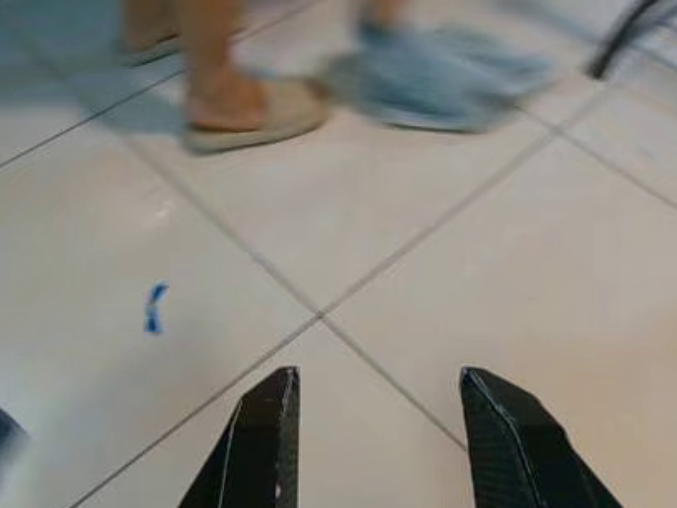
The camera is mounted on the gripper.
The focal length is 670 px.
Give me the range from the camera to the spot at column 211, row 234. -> The distance between the lens and the spot at column 211, row 234 is 38.0 inches.
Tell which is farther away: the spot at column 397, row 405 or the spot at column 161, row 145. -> When the spot at column 397, row 405 and the spot at column 161, row 145 are compared by camera distance, the farther is the spot at column 161, row 145.
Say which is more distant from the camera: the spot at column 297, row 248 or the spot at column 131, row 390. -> Between the spot at column 297, row 248 and the spot at column 131, row 390, the one lying at greater depth is the spot at column 297, row 248.
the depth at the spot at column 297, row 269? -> The range from the camera to the spot at column 297, row 269 is 36.8 inches.
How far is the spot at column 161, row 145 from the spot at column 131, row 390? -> The estimated distance from the spot at column 131, row 390 to the spot at column 161, row 145 is 16.4 inches.
